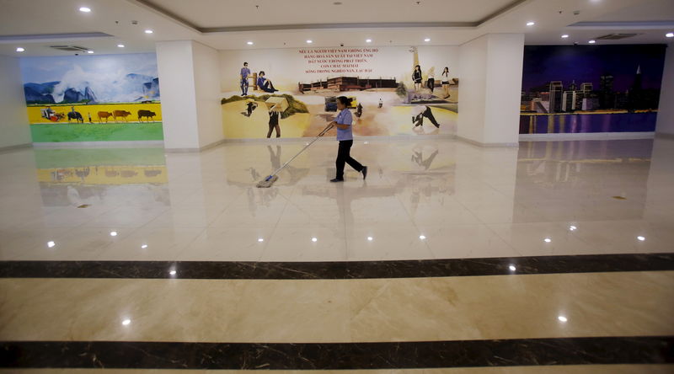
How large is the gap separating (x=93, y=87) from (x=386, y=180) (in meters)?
11.4

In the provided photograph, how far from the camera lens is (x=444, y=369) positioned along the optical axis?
2.14m

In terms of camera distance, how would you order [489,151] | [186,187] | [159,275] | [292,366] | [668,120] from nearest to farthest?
1. [292,366]
2. [159,275]
3. [186,187]
4. [489,151]
5. [668,120]

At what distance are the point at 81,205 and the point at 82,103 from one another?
9.68 meters

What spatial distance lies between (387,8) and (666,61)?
1047cm

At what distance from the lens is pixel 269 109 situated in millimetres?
12914

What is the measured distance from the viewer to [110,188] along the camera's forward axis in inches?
262

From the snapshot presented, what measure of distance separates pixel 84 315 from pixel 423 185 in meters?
4.79

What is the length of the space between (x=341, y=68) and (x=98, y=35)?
656 cm

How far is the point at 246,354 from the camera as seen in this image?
2.29m

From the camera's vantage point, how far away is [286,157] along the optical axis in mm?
9719

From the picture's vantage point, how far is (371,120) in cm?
1290

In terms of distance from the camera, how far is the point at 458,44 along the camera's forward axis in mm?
12250

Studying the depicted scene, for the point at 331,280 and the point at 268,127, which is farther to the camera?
the point at 268,127

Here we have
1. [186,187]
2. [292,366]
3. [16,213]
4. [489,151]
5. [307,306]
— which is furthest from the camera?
[489,151]

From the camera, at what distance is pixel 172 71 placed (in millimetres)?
10641

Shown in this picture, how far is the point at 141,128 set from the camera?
1333 centimetres

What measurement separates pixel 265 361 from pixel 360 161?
6.81 meters

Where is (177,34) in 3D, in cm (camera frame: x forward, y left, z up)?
(976, 380, 362)

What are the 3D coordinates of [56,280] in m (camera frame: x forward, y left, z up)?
(3.23, 2.21, -0.74)

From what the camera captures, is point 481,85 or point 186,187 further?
point 481,85

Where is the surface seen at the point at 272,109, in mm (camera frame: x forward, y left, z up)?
(12914, 2029, 2454)
